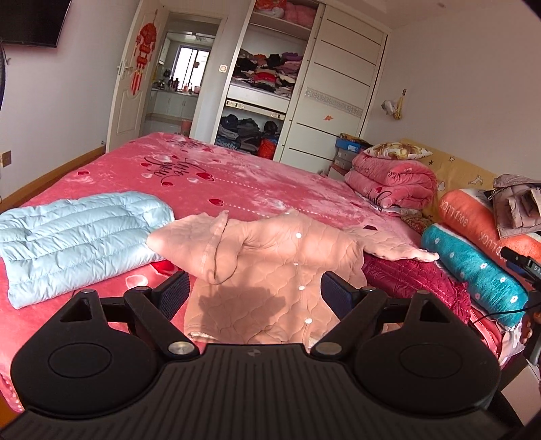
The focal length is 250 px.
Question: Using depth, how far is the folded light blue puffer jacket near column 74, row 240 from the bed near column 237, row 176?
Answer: 0.810 meters.

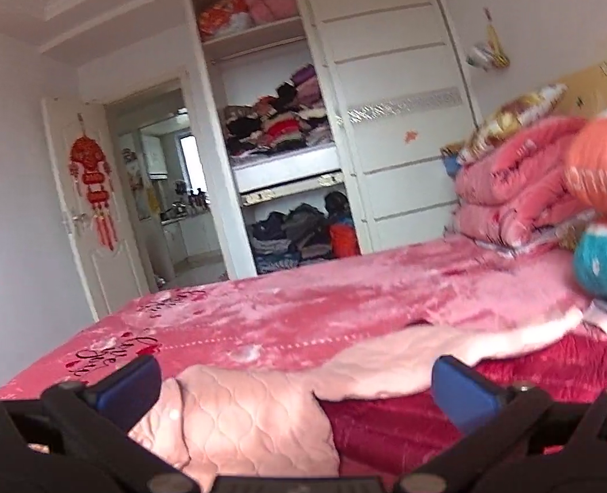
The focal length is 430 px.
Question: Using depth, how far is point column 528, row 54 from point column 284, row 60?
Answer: 1.687 meters.

